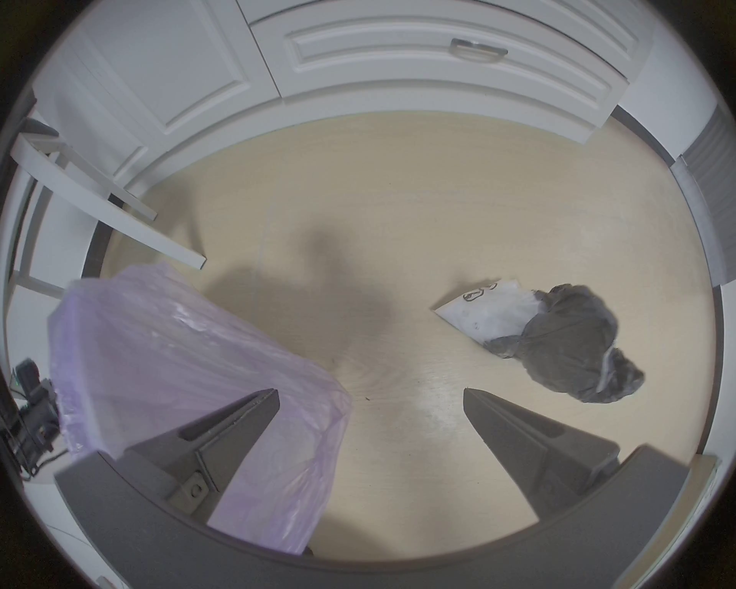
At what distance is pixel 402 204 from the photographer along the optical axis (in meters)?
0.291

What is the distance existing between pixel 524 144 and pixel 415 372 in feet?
1.711

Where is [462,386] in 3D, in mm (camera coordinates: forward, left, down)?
(227, -122, 118)

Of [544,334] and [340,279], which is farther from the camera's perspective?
[340,279]

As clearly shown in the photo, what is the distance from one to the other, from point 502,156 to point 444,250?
0.265 meters

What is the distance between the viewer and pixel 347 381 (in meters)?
0.246

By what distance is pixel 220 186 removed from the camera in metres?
0.360

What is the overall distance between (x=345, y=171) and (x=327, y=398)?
36.7cm

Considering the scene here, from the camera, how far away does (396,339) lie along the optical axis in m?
0.250

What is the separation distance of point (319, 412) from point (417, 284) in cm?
21.8

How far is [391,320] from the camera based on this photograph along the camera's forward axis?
0.841 ft

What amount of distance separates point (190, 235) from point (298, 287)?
32.4 centimetres

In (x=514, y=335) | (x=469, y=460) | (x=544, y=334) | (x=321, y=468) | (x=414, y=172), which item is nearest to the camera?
(x=544, y=334)

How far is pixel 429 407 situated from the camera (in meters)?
0.226

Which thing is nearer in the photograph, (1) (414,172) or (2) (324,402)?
(2) (324,402)

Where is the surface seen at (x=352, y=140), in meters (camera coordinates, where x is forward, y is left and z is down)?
(0.340, 0.032, -0.313)

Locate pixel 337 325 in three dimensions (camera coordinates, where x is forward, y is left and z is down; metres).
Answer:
(0.264, 0.041, 0.041)

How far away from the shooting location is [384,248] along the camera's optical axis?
0.279 meters

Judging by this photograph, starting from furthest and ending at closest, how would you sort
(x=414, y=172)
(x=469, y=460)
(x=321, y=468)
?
(x=414, y=172) → (x=321, y=468) → (x=469, y=460)

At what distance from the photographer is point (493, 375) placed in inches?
8.82

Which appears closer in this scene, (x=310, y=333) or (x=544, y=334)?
(x=544, y=334)

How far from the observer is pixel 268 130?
379mm
